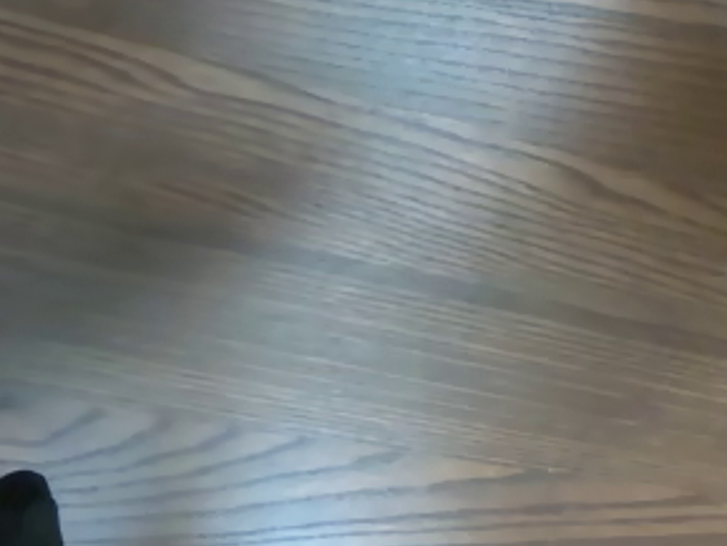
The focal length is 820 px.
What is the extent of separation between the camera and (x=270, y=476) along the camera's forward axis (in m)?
0.409

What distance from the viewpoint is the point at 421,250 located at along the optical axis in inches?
15.27

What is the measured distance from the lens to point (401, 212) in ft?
1.252

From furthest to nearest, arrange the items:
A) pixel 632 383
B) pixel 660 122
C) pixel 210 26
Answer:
pixel 632 383 > pixel 660 122 > pixel 210 26

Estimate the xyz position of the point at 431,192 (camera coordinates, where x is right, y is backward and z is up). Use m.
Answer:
(0.033, -0.381, 0.038)

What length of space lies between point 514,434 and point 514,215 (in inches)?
4.53

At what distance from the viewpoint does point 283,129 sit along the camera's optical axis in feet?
1.201

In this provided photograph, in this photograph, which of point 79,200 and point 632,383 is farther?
point 632,383

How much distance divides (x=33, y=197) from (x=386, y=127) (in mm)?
152

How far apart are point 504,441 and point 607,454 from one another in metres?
0.060

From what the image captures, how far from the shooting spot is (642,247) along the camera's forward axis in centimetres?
40.1

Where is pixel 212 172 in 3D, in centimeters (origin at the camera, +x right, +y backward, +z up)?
(-6.5, -36.7, 4.4)

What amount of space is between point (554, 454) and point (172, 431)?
7.53 inches

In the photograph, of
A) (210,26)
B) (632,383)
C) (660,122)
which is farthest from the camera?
(632,383)

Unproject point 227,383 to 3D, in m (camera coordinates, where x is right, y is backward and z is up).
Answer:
(-0.061, -0.394, -0.051)

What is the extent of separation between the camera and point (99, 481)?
399 millimetres

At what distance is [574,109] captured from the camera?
0.379m

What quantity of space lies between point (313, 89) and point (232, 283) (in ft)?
0.310

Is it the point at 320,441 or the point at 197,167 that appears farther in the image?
the point at 320,441

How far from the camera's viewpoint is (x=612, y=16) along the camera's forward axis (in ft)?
1.211

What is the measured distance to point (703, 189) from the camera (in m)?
0.397

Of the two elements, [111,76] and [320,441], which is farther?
[320,441]

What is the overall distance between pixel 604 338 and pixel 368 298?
0.410 feet
